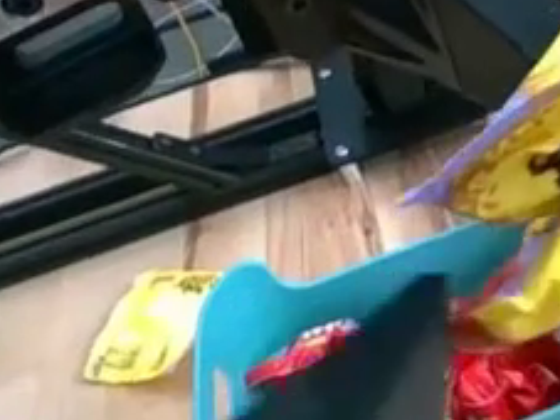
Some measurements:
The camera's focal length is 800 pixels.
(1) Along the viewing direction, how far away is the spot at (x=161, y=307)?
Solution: Depth: 52.4 cm.
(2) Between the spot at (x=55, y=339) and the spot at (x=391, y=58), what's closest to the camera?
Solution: The spot at (x=391, y=58), it seems.
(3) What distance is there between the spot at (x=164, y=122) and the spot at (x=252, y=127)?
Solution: roughly 12.4 cm
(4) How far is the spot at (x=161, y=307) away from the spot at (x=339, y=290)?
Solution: Around 14.1 cm.
